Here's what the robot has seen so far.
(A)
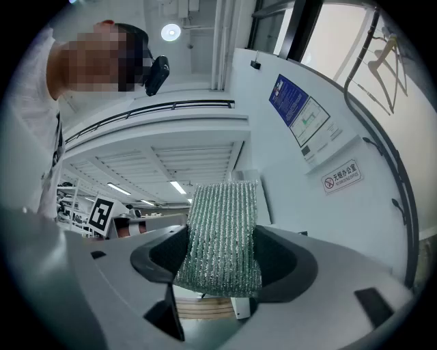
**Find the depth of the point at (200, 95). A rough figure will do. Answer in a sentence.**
I'd estimate 2.7m.

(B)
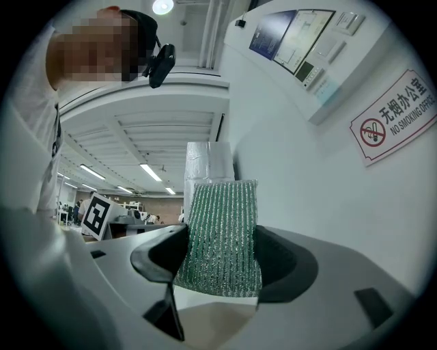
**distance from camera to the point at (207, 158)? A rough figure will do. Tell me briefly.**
Estimated at 0.8m.

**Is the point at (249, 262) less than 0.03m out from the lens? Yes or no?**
no

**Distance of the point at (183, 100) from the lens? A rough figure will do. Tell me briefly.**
Around 1.1m.

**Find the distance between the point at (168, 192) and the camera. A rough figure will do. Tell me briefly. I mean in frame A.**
4.4m, roughly.

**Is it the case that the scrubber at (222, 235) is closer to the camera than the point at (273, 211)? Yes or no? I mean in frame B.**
yes

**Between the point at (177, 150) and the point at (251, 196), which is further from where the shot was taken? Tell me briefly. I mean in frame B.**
The point at (177, 150), I'd say.

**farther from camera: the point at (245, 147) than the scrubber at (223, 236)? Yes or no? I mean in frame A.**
yes

